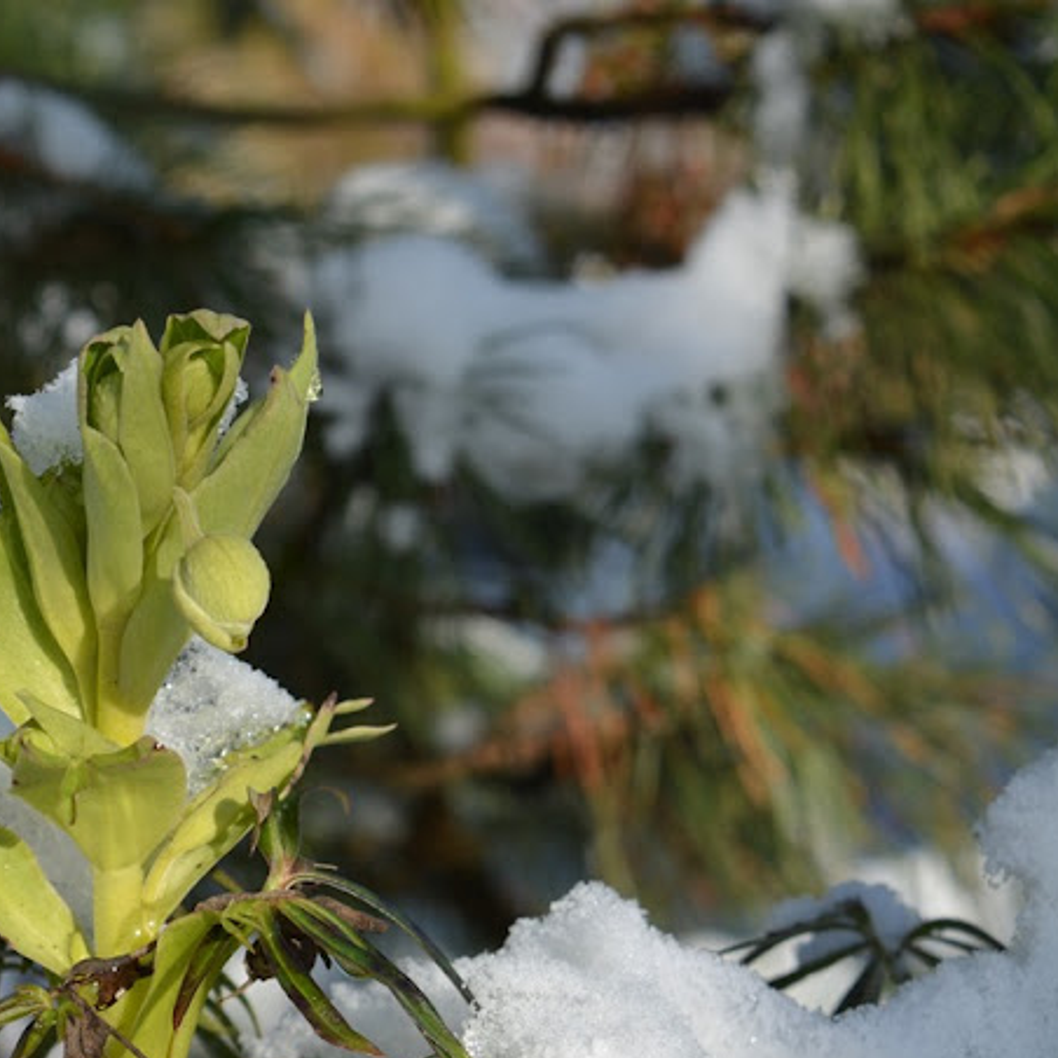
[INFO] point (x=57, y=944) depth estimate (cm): 48.2
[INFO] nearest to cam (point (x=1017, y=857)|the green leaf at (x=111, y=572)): green leaf at (x=111, y=572)
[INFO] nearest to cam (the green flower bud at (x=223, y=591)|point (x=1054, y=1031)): green flower bud at (x=223, y=591)
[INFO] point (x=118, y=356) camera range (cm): 45.0
